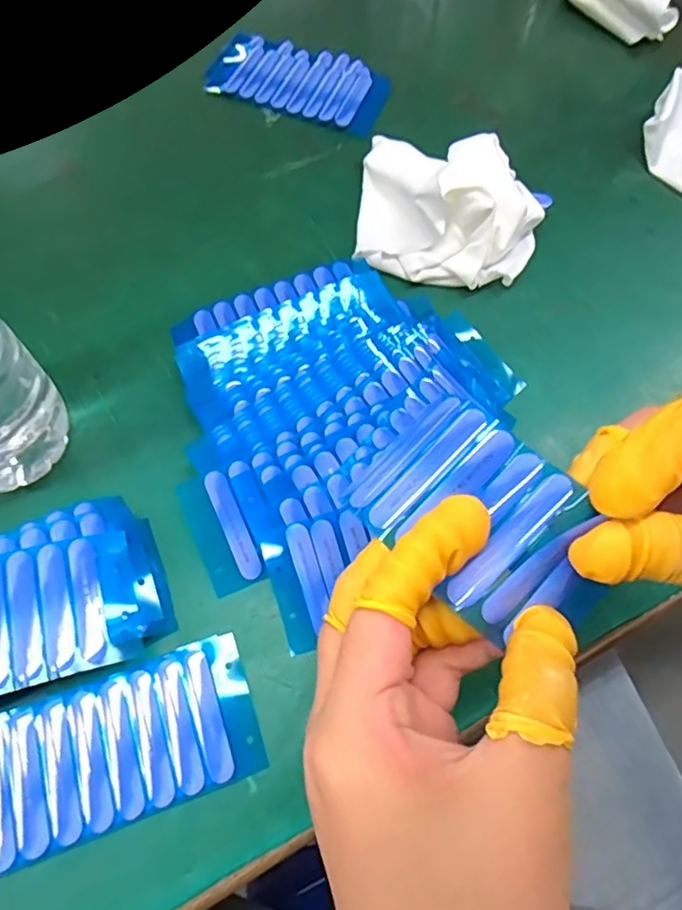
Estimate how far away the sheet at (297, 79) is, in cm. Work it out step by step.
Edge pixels: (217, 57), (384, 104)
True span ≈ 12.1 cm
Apparent span = √((384 - 217)² + (104 - 57)²) = 173 px
Focal length ≈ 580 px
Depth = focal length × true span / apparent span = 580 × 12.1 / 173 = 40.6 cm
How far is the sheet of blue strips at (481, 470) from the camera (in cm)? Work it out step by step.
Edge pixels: (395, 441), (590, 610)
True span ≈ 8.2 cm
Apparent span = √((590 - 395)² + (610 - 441)²) = 258 px
Depth = focal length × true span / apparent span = 580 × 8.2 / 258 = 18.4 cm
